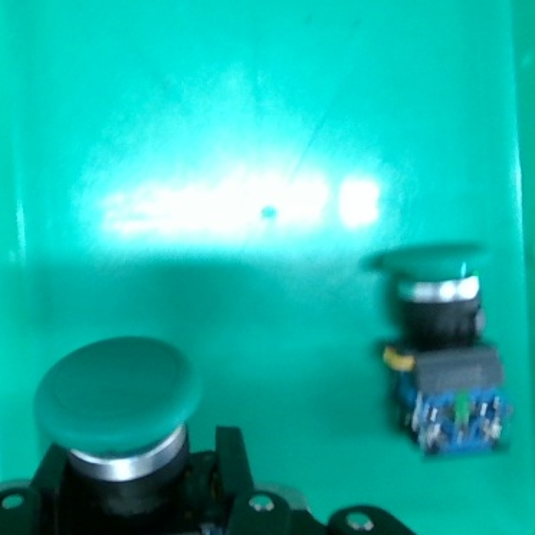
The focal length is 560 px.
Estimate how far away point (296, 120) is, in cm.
23.5
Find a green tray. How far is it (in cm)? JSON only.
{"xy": [207, 108], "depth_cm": 23.6}
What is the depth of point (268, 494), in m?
0.119
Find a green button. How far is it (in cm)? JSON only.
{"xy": [111, 399], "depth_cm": 12.8}
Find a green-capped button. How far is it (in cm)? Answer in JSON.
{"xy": [435, 262], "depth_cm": 21.2}
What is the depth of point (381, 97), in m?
0.233
